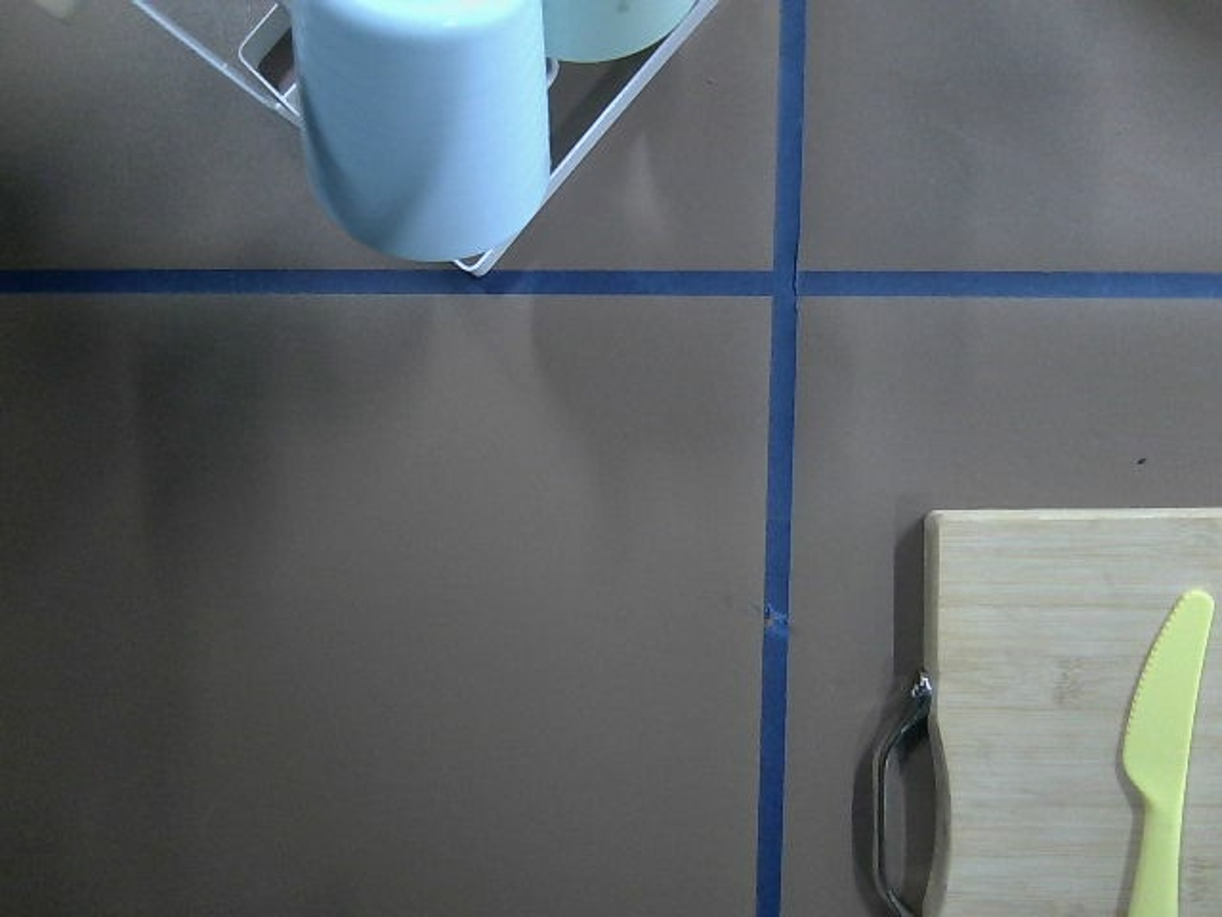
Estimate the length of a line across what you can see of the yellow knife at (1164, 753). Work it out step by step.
Actual size ≈ 2.4 cm
Edge pixels: (1122, 748), (1189, 756)
Size in the image = √((1189 − 1122)² + (756 − 748)²) = 67 px
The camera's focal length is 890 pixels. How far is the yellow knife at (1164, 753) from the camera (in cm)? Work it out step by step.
Depth = focal length × actual size / size in the image = 890 × 2.4 / 67 = 31.9 cm
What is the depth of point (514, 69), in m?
0.220
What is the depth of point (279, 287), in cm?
35.9
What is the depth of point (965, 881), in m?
0.334
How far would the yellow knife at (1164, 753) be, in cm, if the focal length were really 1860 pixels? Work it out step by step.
Depth = focal length × actual size / size in the image = 1860 × 2.4 / 67 = 66.6 cm
